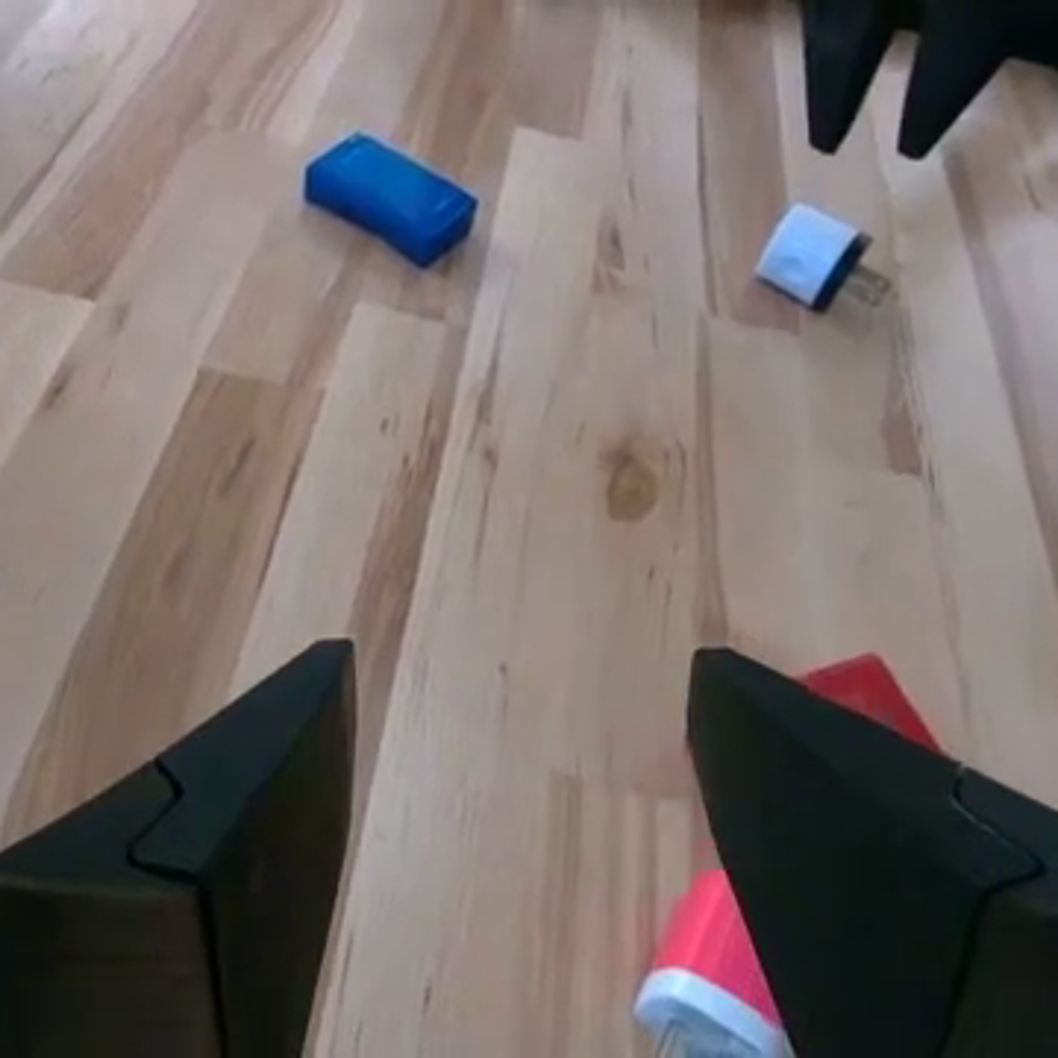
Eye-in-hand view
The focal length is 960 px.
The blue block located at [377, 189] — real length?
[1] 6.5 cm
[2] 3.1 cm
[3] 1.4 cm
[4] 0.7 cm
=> 1
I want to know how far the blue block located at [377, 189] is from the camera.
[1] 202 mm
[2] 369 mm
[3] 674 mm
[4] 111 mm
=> 2
